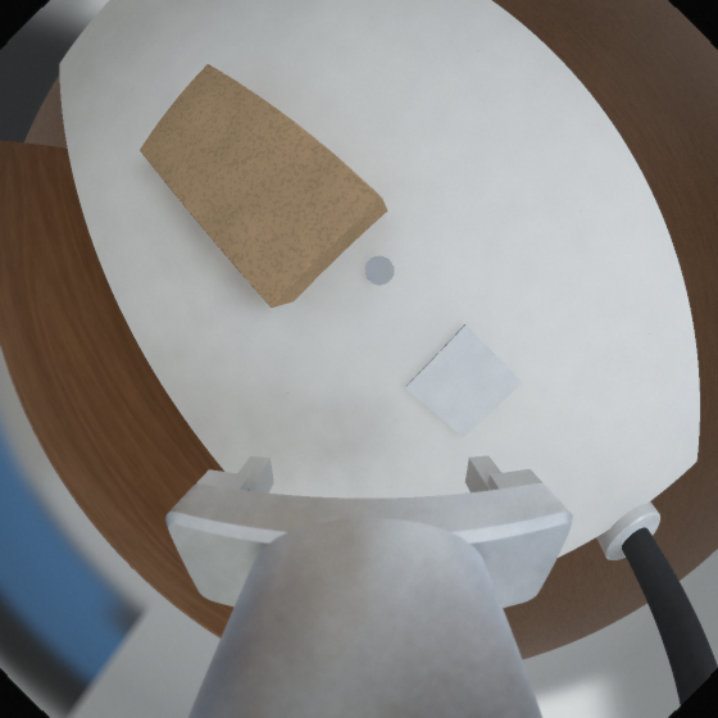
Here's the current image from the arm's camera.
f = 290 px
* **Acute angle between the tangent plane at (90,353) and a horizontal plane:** 90 deg
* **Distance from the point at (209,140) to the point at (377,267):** 16.0 cm
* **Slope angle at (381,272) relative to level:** 0 deg
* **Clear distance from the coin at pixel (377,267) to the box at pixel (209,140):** 1.7 cm
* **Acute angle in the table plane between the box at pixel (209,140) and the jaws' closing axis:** 48 deg
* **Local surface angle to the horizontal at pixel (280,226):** 0 deg
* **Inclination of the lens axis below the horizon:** 70 deg
